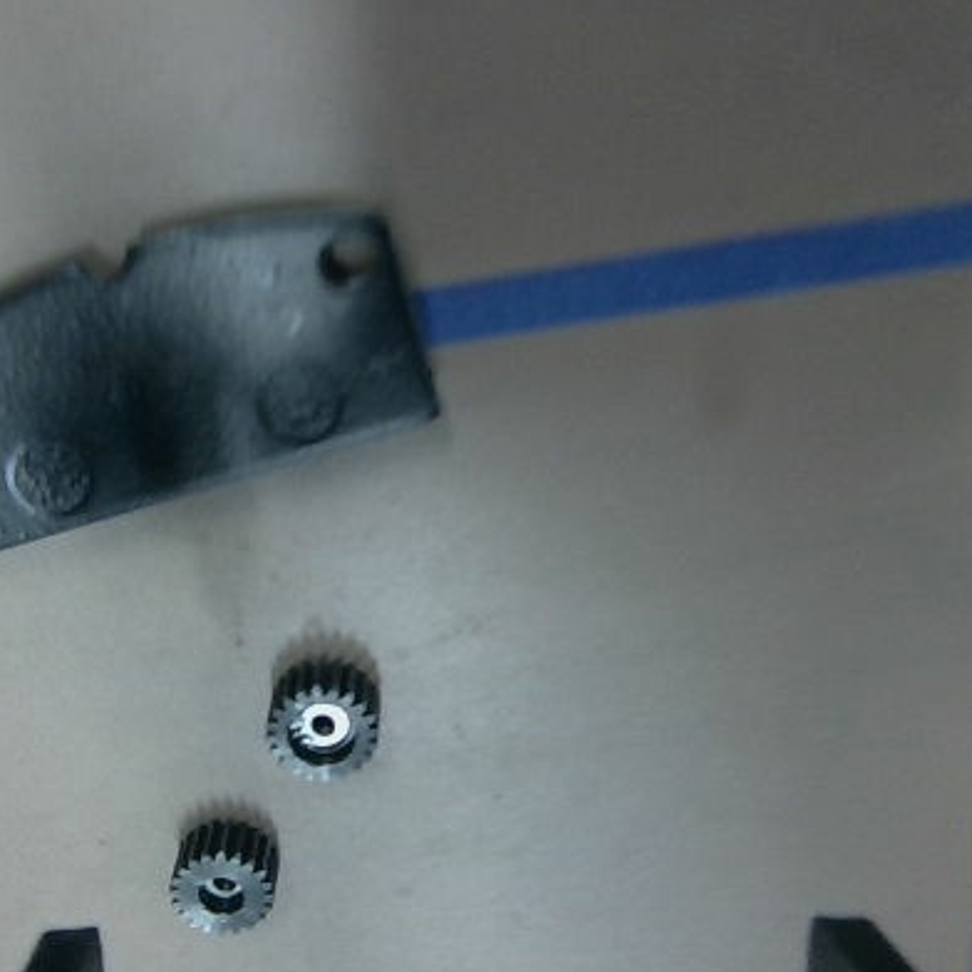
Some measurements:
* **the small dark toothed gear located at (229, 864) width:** 0.02 metres.
